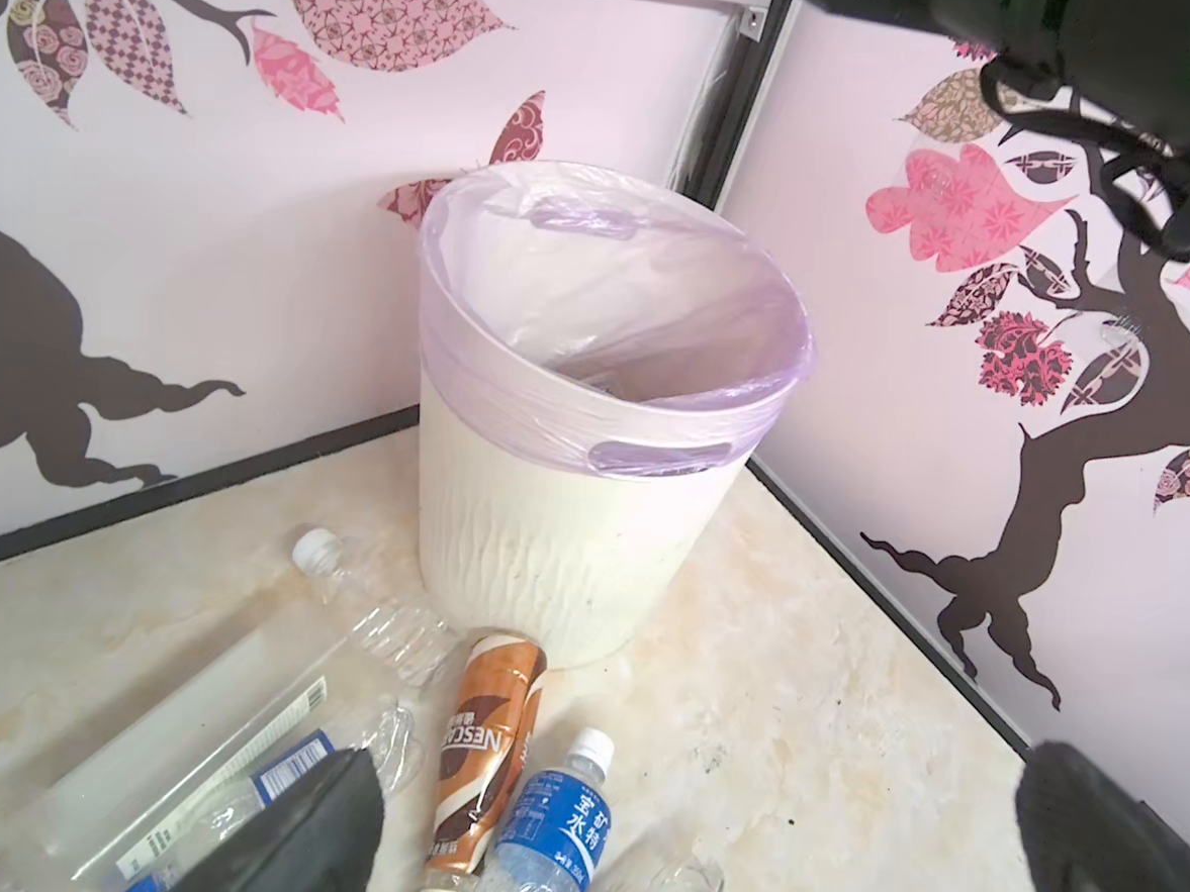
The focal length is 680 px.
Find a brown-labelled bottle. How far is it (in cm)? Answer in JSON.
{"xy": [484, 748], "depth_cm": 44.4}
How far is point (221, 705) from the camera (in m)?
0.415
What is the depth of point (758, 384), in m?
0.399
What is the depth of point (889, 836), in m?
0.553
